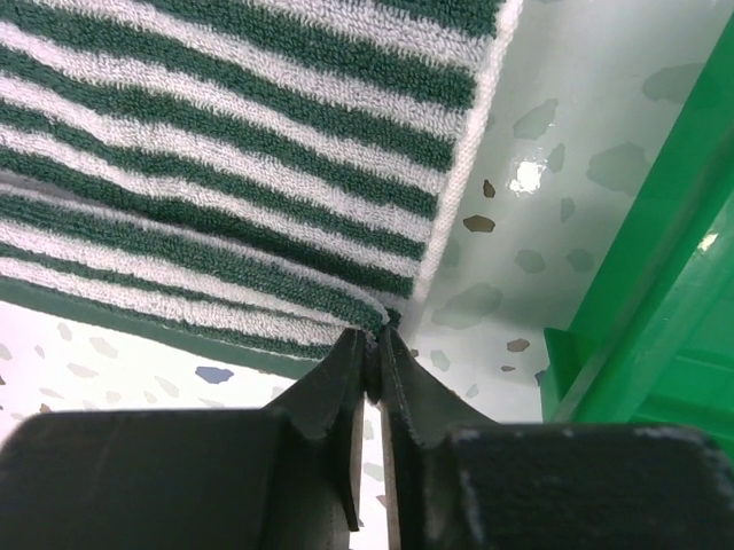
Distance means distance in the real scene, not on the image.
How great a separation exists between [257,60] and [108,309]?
0.355ft

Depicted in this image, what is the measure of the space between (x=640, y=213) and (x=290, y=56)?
4.32 inches

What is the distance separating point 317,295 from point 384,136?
0.05 metres

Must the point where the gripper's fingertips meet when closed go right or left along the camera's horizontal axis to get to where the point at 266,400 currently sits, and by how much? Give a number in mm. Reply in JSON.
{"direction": "left", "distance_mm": 19}

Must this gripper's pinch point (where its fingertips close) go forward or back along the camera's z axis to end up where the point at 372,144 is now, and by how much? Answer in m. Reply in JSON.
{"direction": "back", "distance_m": 0.018}

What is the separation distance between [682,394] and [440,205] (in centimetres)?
12.3

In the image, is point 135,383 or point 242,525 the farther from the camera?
point 135,383

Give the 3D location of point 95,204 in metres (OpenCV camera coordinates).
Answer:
(-0.099, -0.027, 0.157)

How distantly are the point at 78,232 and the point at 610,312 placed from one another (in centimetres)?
17.2

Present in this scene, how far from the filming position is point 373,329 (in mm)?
145

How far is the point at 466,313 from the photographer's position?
0.17 metres

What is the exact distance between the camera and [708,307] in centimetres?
8.6

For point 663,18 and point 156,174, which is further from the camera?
point 156,174

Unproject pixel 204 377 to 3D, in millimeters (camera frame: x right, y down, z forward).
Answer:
(-83, 46, 217)

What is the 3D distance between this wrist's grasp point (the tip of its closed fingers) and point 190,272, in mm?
65

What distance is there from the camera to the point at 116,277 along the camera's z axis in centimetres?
15.8

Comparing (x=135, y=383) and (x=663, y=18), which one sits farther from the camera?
(x=135, y=383)

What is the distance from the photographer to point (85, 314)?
17.8 centimetres

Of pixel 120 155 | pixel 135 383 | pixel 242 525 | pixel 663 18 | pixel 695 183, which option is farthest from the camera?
pixel 135 383

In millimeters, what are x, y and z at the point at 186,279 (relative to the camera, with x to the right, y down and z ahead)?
(-65, -1, 154)

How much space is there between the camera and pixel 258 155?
0.456 feet

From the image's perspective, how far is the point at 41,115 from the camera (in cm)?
14.5

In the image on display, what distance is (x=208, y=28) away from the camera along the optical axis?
0.12 meters

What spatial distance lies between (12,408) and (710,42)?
359 millimetres

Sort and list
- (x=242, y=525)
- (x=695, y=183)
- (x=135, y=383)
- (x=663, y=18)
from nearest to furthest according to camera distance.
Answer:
(x=242, y=525) < (x=695, y=183) < (x=663, y=18) < (x=135, y=383)

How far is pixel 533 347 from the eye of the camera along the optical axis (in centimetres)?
17.5

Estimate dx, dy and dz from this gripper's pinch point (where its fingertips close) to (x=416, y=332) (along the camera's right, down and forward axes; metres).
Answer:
(0.017, 0.002, 0.025)
